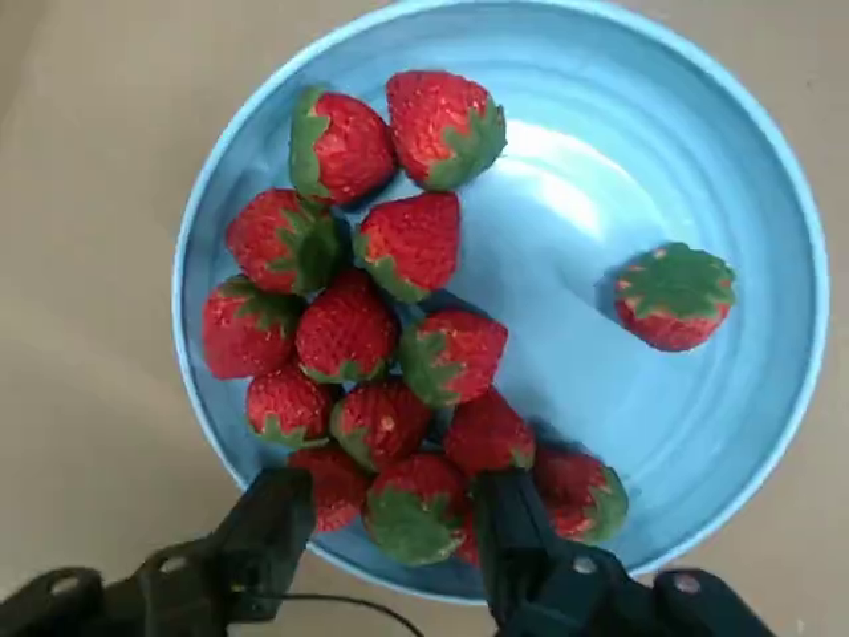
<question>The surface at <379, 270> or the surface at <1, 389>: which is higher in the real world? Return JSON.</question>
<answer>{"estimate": "surface at <379, 270>"}</answer>
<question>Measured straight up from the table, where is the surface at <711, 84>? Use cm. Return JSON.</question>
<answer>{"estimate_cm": 2.7}</answer>
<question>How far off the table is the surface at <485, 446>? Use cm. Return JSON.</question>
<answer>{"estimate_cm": 3.2}</answer>
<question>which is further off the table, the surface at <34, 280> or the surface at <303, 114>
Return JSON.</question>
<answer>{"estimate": "surface at <303, 114>"}</answer>
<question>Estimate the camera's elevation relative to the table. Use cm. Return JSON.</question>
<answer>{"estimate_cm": 17.5}</answer>
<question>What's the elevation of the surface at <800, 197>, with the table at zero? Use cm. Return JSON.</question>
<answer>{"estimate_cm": 2.9}</answer>
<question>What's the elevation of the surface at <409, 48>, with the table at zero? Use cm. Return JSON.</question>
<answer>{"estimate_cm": 1.7}</answer>
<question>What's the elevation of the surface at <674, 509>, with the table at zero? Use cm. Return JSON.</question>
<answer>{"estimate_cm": 1.9}</answer>
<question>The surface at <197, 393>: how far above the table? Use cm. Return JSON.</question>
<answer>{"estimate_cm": 2.8}</answer>
